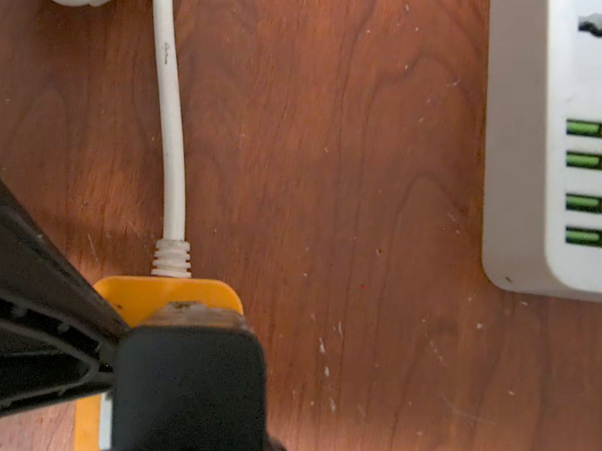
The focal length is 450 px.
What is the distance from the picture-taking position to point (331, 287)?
0.557ft

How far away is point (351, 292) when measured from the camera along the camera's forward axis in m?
0.171

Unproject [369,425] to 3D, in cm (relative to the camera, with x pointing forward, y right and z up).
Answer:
(16.7, 2.2, -6.5)

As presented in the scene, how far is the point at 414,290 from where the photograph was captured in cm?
17.6

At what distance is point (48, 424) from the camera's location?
144 mm

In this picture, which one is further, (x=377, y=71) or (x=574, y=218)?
(x=377, y=71)

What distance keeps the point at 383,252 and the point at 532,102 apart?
2.54 inches

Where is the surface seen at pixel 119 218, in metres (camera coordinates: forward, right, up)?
(0.157, -0.068, 0.002)

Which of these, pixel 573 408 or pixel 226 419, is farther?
pixel 573 408

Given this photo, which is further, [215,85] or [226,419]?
[215,85]

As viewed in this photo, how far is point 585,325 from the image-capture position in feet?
0.610

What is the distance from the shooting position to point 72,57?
0.160m

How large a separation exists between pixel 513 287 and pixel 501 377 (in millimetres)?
30

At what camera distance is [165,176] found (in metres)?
0.156

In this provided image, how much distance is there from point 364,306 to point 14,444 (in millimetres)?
133

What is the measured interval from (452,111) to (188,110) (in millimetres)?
101

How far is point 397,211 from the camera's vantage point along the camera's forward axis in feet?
0.585
